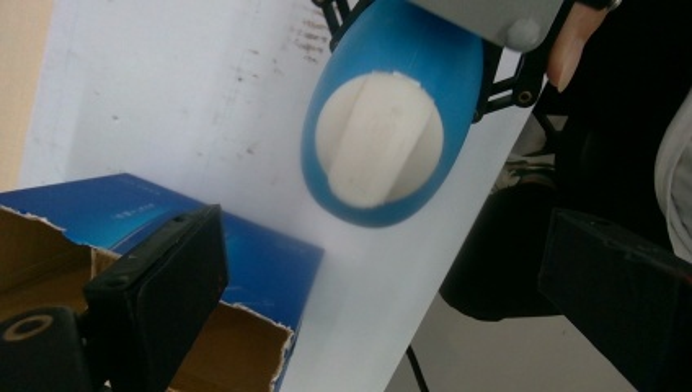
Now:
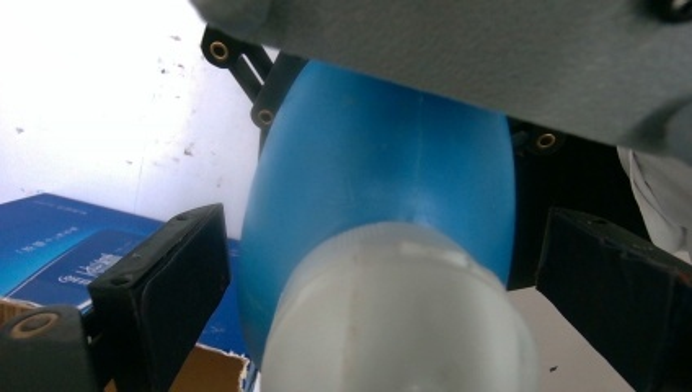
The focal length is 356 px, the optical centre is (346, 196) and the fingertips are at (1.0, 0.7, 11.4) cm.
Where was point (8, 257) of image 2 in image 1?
[104, 220]
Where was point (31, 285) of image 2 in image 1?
[125, 244]
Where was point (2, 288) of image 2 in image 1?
[103, 244]
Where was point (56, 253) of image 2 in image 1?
[139, 223]
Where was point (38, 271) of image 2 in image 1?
[128, 235]
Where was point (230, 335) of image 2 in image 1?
[278, 310]
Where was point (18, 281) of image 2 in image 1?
[114, 241]
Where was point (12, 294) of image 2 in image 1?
[113, 249]
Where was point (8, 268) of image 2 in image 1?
[104, 229]
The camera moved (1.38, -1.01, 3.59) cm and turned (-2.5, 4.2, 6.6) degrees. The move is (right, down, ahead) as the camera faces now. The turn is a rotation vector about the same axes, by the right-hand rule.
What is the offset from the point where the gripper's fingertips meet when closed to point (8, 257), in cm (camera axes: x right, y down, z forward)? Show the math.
Same point in image 1: (104, 220)
Lens distortion: small
Corrected for the turn = (104, 220) rotated by (2.5, -4.2, -6.6) degrees = (69, 236)
Parallax in x = 69 − 8 = 61 px
Pixels from centre = 69 − 346 = -277 px
Depth = (focal length × move right − pixels from centre × move ahead) / parallax = (356 × 1.38 − (-277) × 3.59) / 61 = (491.28 − (-994.43)) / 61 = 1485.71 / 61 = 24.4 cm
Right of the camera ≈ -23.4 cm
Down from the camera ≈ 4.2 cm
Offset = (right, down, depth) − fingertips = (-23.4, 4.2, 24.4) − (1.0, 0.7, 11.4) = (-24.4, 3.5, 13.0) cm
Between the fingers? no
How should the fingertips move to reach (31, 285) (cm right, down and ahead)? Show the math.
Same point in image 1: (125, 244)
Lens distortion: small
Corrected for the turn = (125, 244) rotated by (2.5, -4.2, -6.6) degrees = (95, 258)
Parallax in x = 95 − 31 = 64 px
Pixels from centre = 95 − 346 = -251 px
Depth = (focal length × move right − pixels from centre × move ahead) / parallax = (356 × 1.38 − (-251) × 3.59) / 64 = (491.28 − (-901.09)) / 64 = 1392.37 / 64 = 21.8 cm
Right of the camera ≈ -19.5 cm
Down from the camera ≈ 5.5 cm
Offset = (right, down, depth) − fingertips = (-19.5, 5.5, 21.8) − (1.0, 0.7, 11.4) = (-20.5, 4.8, 10.4) cm
Between the fingers? no
